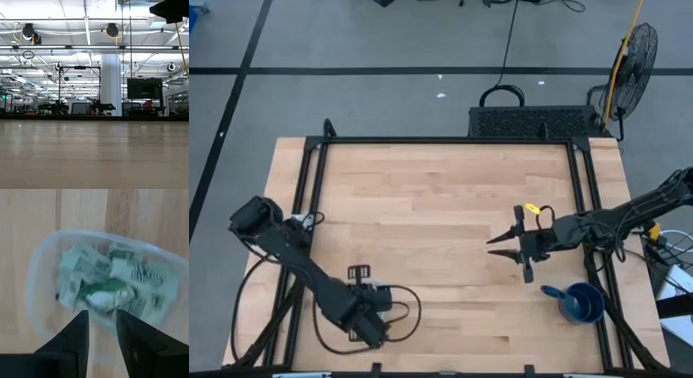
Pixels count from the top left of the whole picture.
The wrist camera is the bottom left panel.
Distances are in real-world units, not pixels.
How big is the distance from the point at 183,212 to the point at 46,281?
0.14 meters

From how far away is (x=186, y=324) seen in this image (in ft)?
0.55

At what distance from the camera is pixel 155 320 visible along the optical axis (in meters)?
0.17

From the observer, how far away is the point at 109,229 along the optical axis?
153 mm

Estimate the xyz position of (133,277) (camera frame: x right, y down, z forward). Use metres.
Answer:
(0.033, -0.005, 0.146)

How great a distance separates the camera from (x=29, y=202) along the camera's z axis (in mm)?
156

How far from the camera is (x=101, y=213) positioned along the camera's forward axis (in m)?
0.15

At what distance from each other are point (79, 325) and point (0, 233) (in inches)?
5.69

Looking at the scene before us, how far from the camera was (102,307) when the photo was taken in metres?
0.15

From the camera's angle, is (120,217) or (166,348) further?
(120,217)

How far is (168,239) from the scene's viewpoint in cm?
14.8

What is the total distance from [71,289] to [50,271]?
35 mm

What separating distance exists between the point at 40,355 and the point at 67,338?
34 mm

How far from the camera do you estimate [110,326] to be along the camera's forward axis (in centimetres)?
16.8

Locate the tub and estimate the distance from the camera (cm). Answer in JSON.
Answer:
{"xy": [38, 267], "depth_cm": 17.3}

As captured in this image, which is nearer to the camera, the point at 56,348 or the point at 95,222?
the point at 56,348

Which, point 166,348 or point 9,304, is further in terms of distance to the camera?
point 9,304

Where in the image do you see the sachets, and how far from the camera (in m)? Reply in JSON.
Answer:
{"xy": [126, 272], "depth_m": 0.144}

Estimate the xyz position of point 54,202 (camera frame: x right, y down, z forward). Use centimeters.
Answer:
(-3.6, -7.4, 15.3)
